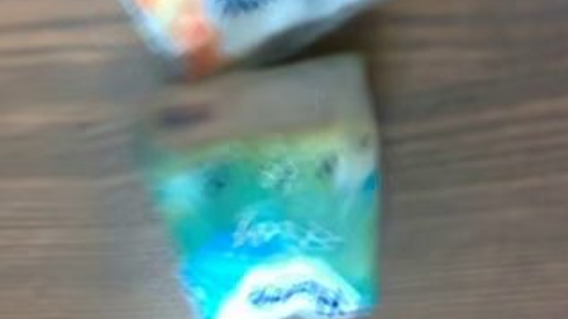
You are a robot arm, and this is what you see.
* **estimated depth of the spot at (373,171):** 5 inches
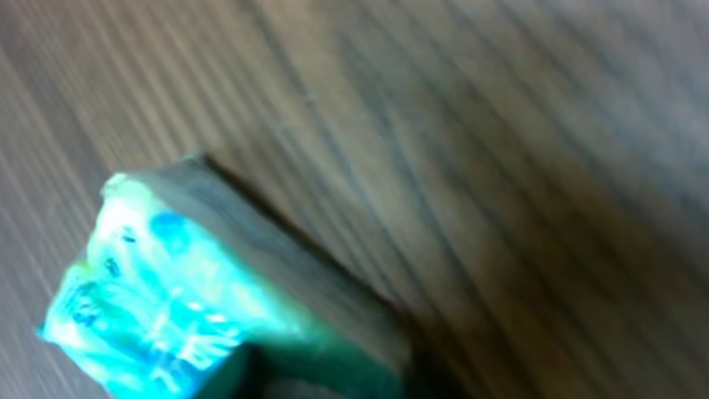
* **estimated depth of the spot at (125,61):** 5 inches
